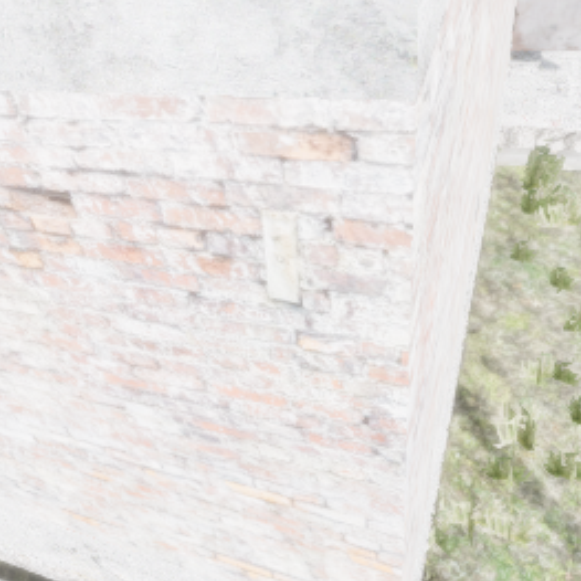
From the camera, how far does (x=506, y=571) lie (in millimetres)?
5311

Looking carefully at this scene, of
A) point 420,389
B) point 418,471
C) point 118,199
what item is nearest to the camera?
point 118,199

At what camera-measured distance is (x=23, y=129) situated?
1.94m

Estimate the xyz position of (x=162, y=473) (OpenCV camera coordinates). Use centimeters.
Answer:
(-63, 87, 333)

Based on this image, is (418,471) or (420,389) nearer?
(420,389)

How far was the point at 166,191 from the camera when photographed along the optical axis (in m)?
1.97

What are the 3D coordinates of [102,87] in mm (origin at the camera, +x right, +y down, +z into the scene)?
(-494, -527, 1759)

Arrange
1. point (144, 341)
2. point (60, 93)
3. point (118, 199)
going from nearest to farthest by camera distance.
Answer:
point (60, 93)
point (118, 199)
point (144, 341)

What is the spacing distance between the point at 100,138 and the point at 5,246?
741 millimetres

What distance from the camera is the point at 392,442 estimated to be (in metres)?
2.55

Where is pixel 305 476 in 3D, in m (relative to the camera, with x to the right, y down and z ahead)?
(0.03, 0.74, 2.91)

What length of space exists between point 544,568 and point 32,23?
16.5 ft

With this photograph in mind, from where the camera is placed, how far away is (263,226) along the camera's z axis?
1.97 m

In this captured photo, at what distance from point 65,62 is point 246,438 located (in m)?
1.66

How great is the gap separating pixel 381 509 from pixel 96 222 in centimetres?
163

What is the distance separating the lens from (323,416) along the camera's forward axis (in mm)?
2562

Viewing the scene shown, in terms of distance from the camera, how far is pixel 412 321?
2.14 meters

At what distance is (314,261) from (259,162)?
35cm

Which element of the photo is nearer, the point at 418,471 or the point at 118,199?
the point at 118,199

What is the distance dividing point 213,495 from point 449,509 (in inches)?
112

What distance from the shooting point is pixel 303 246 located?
1.98 meters

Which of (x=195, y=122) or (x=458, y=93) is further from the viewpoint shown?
(x=458, y=93)

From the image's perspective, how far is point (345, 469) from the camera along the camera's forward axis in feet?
9.11
